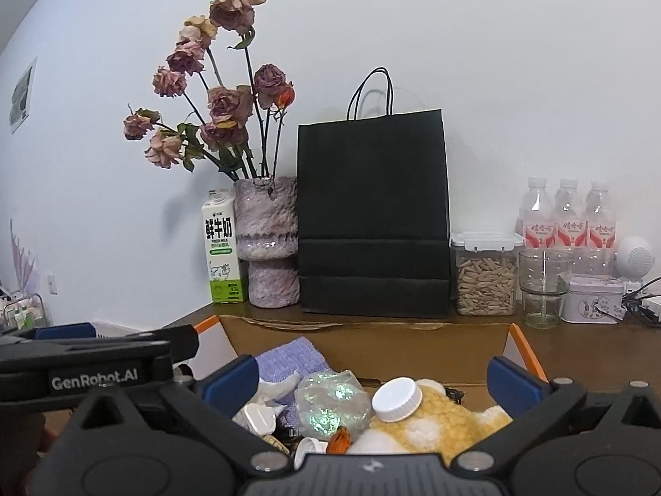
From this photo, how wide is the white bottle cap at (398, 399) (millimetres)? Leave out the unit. 30
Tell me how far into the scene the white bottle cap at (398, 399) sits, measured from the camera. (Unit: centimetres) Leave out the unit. 19.4
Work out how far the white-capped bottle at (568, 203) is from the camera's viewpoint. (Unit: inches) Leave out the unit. 22.0
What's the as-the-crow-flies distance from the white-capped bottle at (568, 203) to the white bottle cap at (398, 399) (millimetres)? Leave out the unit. 534
